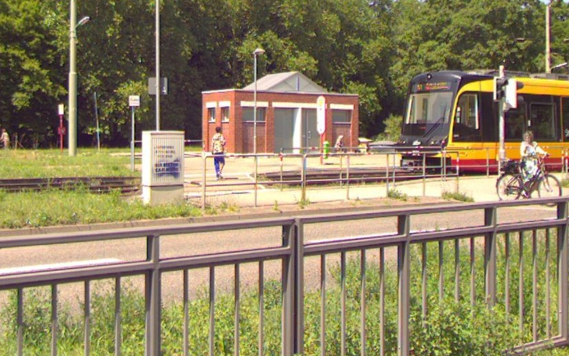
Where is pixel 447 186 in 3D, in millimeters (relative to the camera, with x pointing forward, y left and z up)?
(17668, -3940, -184)

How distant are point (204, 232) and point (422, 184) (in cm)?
1007

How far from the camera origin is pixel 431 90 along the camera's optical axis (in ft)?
81.8

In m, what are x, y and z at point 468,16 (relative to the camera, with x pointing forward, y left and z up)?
(69.93, -17.95, 15.46)

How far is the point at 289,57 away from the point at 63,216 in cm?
5947

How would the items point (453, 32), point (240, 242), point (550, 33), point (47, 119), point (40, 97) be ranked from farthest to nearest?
1. point (550, 33)
2. point (453, 32)
3. point (47, 119)
4. point (40, 97)
5. point (240, 242)

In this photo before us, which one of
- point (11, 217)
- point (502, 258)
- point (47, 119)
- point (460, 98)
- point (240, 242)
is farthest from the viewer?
point (47, 119)

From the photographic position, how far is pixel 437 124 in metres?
22.5

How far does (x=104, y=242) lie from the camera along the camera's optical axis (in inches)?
368

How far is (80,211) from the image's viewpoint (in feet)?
36.7

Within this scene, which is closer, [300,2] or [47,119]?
[47,119]

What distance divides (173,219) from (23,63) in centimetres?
4048

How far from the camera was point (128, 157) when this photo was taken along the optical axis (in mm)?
22619

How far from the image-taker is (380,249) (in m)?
9.09

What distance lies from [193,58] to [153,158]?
66.5 meters

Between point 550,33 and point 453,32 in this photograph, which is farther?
point 550,33

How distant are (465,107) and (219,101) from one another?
516 inches

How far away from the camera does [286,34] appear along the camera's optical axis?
7335cm

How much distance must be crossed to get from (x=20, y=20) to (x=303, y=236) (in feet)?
150

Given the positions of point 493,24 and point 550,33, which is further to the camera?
point 550,33

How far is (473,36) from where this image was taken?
213 ft

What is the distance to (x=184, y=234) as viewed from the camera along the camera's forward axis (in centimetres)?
1042

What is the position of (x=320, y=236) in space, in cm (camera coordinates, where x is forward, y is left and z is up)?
(1018, -49, -80)
